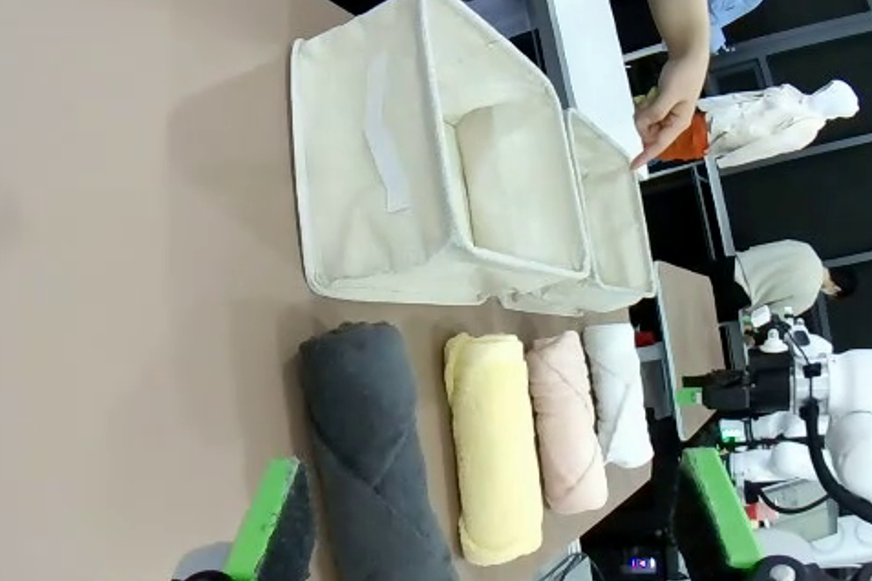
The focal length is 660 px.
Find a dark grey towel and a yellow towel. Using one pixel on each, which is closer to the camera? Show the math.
Dark grey towel: at (390, 549), depth ≈ 40.9 cm
Yellow towel: at (499, 527), depth ≈ 56.6 cm
Compare the depths: 40.9 < 56.6
Answer: dark grey towel
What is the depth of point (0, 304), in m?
0.269
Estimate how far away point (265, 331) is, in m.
0.436
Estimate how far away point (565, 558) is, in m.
1.125
